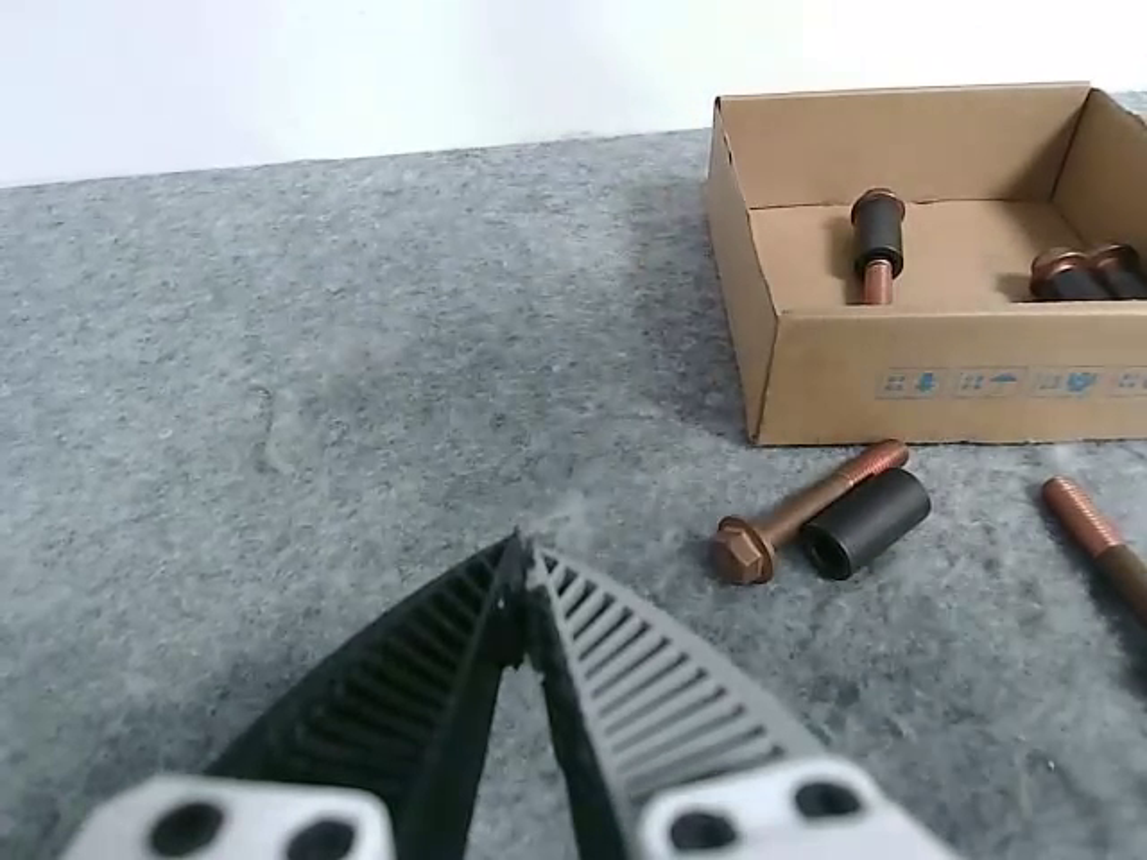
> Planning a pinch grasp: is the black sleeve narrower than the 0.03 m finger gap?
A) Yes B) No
A) Yes
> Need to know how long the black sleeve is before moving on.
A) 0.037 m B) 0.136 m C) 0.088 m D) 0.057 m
A) 0.037 m
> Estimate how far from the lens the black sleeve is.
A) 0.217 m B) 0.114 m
A) 0.217 m
